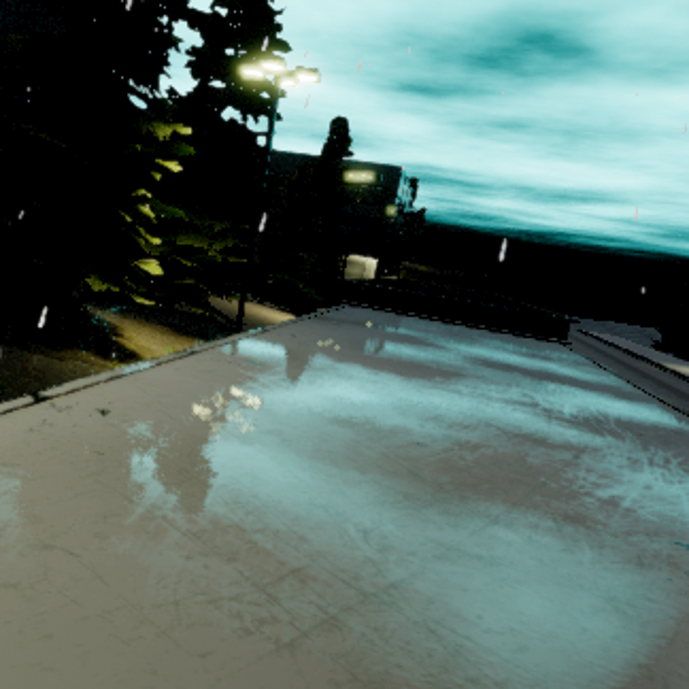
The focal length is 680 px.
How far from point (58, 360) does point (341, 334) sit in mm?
14906

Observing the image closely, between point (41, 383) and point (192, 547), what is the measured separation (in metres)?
16.0

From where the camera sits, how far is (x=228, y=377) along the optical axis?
2564mm

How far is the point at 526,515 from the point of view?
64.6 inches

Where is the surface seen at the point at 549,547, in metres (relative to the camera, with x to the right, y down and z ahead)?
(0.41, 0.43, 1.46)

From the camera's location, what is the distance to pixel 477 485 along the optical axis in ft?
5.91

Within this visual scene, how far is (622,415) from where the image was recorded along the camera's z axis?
11.5ft

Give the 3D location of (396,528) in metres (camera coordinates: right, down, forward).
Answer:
(0.10, 0.38, 1.38)

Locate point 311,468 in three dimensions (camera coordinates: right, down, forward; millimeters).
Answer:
(-87, 310, 1650)

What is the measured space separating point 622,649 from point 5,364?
17.1 meters

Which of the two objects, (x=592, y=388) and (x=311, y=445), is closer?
(x=311, y=445)

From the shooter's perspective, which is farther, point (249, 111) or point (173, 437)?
point (249, 111)

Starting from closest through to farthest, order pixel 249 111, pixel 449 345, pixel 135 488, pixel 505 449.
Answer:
pixel 135 488, pixel 505 449, pixel 449 345, pixel 249 111

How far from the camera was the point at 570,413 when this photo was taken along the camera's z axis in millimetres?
3265

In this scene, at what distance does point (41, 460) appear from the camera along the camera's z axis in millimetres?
1318

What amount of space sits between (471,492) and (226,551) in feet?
2.66

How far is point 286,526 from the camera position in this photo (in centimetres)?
126

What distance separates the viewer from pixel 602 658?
1.04 meters

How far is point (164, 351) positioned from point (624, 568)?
2337 centimetres

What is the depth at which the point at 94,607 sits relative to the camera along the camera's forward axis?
0.85 metres

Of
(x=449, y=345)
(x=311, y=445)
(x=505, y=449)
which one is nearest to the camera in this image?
(x=311, y=445)

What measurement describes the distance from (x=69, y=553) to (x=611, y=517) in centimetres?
133

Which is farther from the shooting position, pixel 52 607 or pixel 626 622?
pixel 626 622
